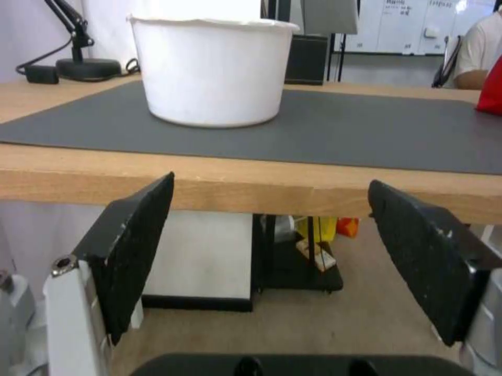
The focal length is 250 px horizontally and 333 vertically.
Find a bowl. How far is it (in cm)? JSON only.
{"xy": [212, 70], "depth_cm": 28.6}
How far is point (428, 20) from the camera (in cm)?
263.1
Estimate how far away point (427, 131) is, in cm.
36.9
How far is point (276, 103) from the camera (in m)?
0.360
